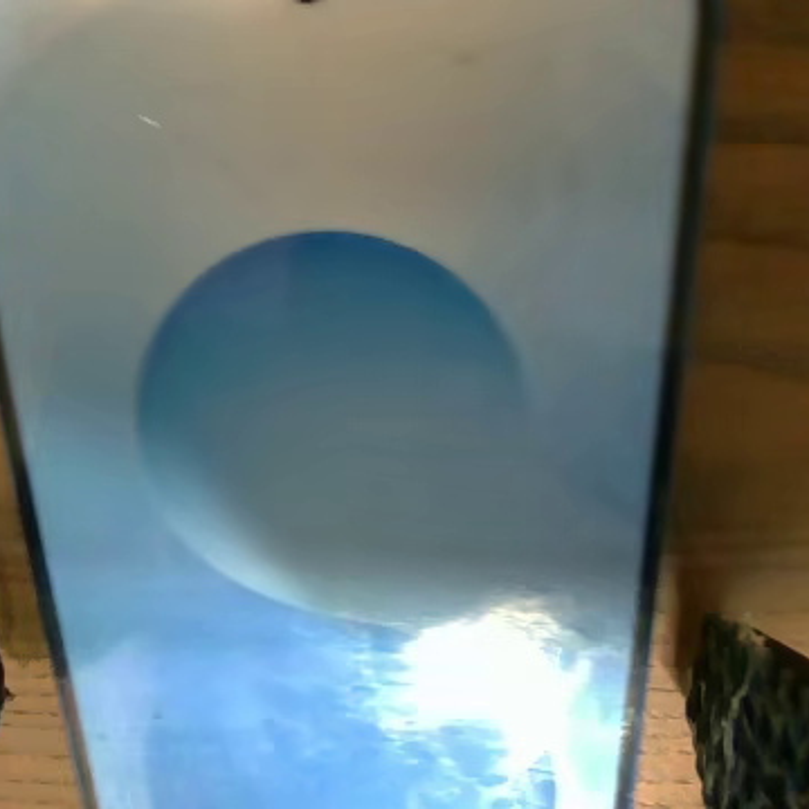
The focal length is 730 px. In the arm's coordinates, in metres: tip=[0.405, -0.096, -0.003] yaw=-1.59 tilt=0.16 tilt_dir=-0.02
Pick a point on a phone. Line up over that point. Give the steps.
Phone: at (329, 205)
Going straight down, the gripper lands at: (344, 645)
Gap right in the image ≈ -0.002 m
Gap up in the image ≈ 0.058 m
Image right, in the arm's axes = (cos(yaw), sin(yaw)) = (cos(-1.59), sin(-1.59)) = (-0.019, -1.000)
Image up, in the arm's axes = (-sin(yaw), cos(yaw)) = (1.000, -0.019)
Move = gap right × image right + gap up × image up = -0.002 × (-0.019, -1.000) + 0.058 × (1.000, -0.019) = (0.058, 0.001) m
New position = tip + move = (0.405, -0.096) + (0.058, 0.001) = (0.463, -0.095) m
Length of the move = √(0.058² + 0.001²) = 0.058 m
Lined up to begin with (within 0.02 m)? 0.058 ≥ 0.02, so no
